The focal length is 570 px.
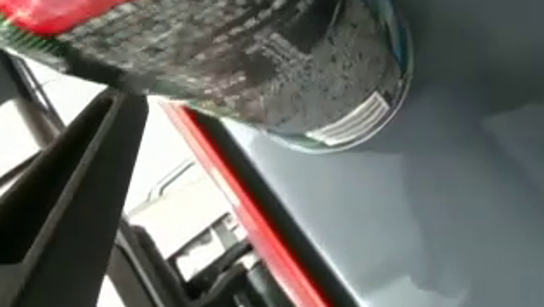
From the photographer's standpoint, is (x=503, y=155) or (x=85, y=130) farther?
(x=503, y=155)

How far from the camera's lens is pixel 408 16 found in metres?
0.205

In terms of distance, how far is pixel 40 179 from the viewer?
96 mm

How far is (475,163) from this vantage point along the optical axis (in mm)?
191

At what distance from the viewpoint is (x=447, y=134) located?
0.642 feet

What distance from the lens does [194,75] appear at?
4.32 inches

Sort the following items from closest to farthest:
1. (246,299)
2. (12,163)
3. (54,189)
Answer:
(54,189)
(12,163)
(246,299)

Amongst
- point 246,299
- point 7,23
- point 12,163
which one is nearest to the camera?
point 7,23

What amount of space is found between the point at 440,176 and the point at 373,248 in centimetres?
3.5

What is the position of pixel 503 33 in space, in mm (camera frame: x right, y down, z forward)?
(82, -42, 192)

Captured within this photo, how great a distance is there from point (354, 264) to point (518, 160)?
0.068m

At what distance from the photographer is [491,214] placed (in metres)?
0.188

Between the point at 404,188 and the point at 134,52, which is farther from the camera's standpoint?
the point at 404,188

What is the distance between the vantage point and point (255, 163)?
22.2 cm

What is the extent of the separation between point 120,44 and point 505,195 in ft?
0.477

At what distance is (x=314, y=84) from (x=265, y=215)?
9.3 centimetres

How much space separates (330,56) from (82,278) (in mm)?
72

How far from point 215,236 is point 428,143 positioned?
89.8cm

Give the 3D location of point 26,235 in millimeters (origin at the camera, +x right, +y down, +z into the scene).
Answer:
(-37, 12, 90)

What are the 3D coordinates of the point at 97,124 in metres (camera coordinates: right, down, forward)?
(-0.032, -0.006, 0.108)

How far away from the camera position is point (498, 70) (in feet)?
0.627

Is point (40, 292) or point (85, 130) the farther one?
point (85, 130)

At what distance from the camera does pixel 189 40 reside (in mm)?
97
